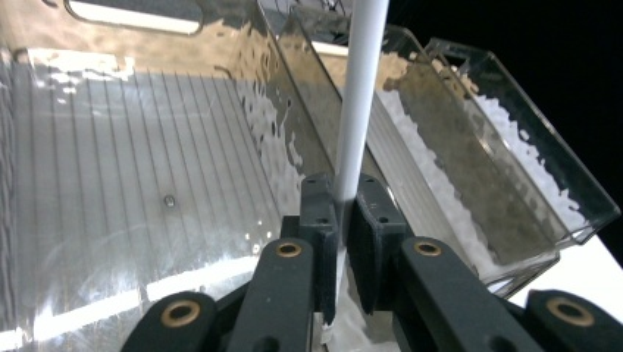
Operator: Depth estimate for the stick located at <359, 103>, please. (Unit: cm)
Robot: Depth: 8 centimeters.
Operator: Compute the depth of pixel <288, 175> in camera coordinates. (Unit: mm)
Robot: Around 224 millimeters.
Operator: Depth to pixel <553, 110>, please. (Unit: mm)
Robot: Somewhere near 968 millimeters.
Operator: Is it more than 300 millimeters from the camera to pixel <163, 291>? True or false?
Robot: false
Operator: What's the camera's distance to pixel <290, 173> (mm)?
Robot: Somewhere near 221 millimeters.
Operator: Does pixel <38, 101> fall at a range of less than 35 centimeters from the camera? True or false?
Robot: true
